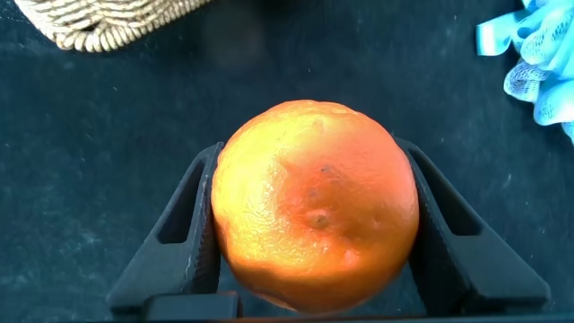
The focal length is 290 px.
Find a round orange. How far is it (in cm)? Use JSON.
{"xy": [316, 201], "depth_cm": 7.4}
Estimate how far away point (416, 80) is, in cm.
16.8
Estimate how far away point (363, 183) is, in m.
0.076
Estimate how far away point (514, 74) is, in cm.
17.8
